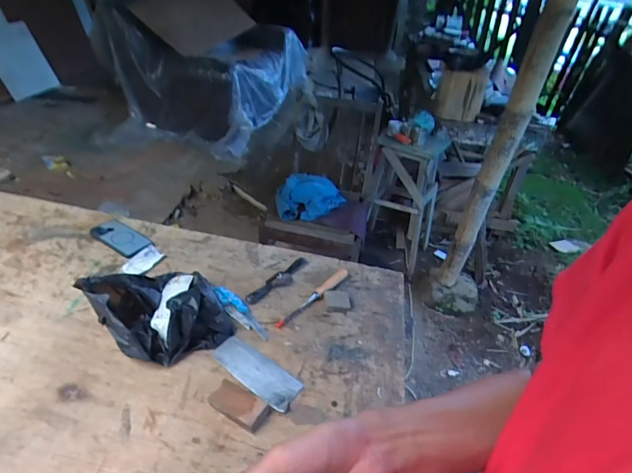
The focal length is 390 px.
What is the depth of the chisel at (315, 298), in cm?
90.6
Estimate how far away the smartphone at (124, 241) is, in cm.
100.5
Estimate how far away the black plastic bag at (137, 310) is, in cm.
78.9
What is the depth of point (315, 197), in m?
1.681
